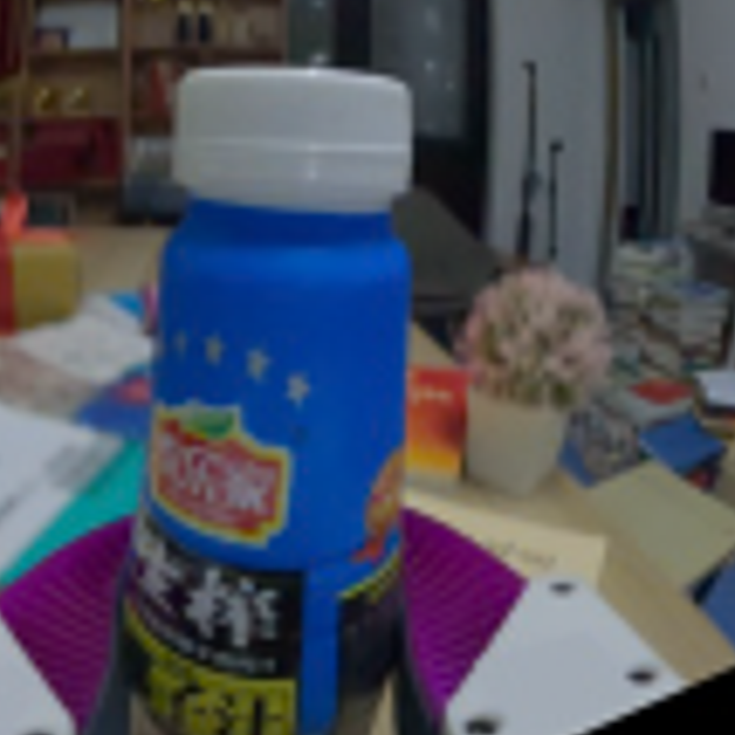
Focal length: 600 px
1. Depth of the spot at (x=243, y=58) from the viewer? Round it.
9 feet
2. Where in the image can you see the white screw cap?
(x=291, y=140)
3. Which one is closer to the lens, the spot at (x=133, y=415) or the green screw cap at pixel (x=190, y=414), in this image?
I don't see a green screw cap.
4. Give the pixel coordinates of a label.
(x=230, y=607)
